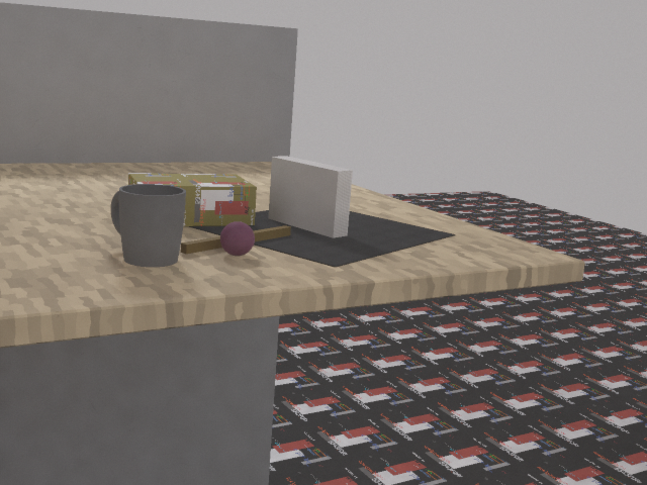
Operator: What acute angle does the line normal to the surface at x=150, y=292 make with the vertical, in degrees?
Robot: 0
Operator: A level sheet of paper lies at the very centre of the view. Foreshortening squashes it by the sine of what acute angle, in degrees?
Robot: 13
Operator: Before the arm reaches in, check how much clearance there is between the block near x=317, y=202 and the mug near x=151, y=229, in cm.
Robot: 22
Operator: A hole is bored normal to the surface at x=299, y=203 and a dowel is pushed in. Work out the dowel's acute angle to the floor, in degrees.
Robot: 0
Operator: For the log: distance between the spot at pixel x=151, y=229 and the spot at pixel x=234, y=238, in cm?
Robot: 10
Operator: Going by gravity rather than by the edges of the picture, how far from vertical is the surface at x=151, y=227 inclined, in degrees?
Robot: 4
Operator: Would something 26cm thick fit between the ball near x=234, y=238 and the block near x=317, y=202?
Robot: No.
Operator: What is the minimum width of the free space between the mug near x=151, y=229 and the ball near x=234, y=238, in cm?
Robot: 5
